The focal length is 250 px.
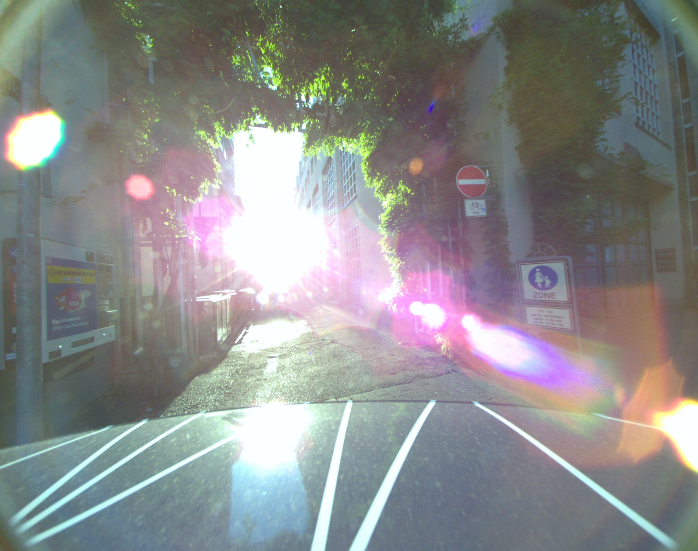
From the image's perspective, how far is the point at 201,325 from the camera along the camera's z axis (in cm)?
519

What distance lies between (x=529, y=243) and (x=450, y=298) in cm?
172

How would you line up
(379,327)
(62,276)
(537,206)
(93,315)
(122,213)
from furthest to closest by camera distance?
(379,327) → (537,206) → (122,213) → (93,315) → (62,276)

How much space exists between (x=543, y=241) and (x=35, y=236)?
7.15 m

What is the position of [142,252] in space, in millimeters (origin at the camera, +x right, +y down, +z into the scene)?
(-3422, -418, 4042)

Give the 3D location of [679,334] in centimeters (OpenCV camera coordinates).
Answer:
(843, 144, 628)

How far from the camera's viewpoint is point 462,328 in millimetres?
4394

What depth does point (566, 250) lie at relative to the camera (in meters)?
4.46

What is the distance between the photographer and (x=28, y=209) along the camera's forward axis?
250 cm

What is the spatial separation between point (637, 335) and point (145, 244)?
11046 mm

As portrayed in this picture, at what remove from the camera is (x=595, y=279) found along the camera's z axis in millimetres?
7543

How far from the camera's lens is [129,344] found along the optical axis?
352 cm

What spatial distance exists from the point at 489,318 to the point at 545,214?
2.14m

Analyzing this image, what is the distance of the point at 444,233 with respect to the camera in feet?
15.7

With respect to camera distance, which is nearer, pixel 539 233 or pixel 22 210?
pixel 22 210

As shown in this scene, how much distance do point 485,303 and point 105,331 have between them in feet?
18.8

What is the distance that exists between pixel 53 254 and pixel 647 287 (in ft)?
54.4

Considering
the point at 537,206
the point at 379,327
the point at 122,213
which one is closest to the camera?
the point at 122,213

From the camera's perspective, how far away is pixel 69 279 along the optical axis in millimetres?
2355

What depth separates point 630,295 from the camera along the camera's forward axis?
28.5ft

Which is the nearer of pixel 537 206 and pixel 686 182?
pixel 537 206

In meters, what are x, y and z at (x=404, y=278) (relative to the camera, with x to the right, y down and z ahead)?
(1.11, 0.01, 5.09)

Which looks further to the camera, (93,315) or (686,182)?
(686,182)
